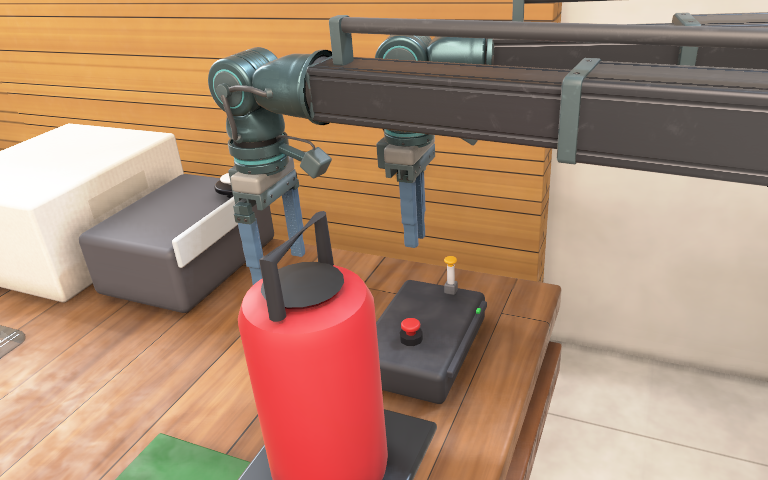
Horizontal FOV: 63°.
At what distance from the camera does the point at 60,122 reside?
2.358 meters

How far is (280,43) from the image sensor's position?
1825mm

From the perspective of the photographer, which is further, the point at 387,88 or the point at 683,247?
the point at 683,247

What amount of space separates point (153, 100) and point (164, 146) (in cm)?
88.4

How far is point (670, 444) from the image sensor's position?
1.730 metres

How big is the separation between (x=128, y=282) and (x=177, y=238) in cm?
15.8

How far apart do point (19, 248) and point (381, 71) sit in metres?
0.867

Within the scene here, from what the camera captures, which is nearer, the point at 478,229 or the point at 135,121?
the point at 478,229

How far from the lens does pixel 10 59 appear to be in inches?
90.75

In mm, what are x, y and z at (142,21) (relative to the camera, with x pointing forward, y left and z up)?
(1985, 760, 688)

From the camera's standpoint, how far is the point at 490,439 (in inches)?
32.10

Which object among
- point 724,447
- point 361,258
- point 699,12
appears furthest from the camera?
point 724,447

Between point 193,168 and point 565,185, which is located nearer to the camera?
point 565,185

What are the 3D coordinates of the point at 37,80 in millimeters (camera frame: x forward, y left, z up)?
(2300, 1264, 582)

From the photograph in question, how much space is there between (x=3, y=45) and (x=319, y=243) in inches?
92.99

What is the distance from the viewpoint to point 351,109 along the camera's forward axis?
0.621m

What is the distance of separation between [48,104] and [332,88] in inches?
83.49

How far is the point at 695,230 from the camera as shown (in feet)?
5.850

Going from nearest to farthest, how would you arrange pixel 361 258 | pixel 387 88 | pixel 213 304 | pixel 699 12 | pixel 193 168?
pixel 387 88
pixel 213 304
pixel 361 258
pixel 699 12
pixel 193 168

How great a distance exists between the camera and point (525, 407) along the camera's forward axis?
892mm

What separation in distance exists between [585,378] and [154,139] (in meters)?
1.443

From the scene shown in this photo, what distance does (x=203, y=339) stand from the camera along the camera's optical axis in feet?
3.422

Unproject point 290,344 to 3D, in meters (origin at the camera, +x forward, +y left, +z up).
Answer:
(0.419, 0.062, -0.069)
